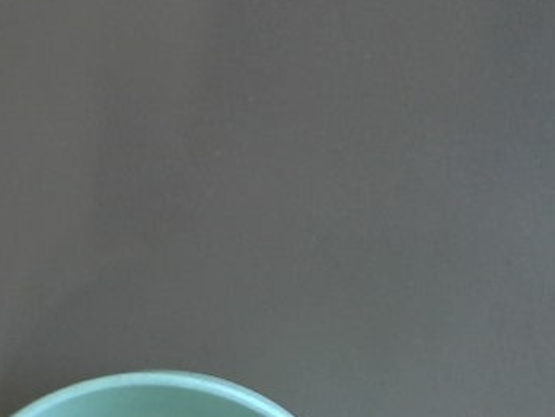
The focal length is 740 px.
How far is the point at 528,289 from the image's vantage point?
0.251 m

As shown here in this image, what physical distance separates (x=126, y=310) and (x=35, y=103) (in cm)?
8.0

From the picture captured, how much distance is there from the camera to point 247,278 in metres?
0.256

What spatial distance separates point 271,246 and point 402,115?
2.48 inches

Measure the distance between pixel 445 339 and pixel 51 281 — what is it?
0.454 ft

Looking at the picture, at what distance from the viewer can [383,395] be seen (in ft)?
0.835

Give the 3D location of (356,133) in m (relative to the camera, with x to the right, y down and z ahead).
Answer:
(0.027, -0.026, 0.252)

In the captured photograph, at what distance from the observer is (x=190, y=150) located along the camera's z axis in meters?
0.255

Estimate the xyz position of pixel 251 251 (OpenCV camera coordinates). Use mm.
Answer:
(-9, 15, 255)

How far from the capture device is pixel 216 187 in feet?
0.837

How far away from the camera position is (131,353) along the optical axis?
10.18 inches

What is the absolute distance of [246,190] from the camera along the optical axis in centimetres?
25.5

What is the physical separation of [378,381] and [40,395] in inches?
4.71

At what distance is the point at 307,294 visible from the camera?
25.5cm

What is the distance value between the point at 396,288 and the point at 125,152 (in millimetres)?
105

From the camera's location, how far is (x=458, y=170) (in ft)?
0.822

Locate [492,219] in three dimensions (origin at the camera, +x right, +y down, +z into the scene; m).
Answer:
(0.072, 0.004, 0.251)

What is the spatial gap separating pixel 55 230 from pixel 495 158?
0.154m
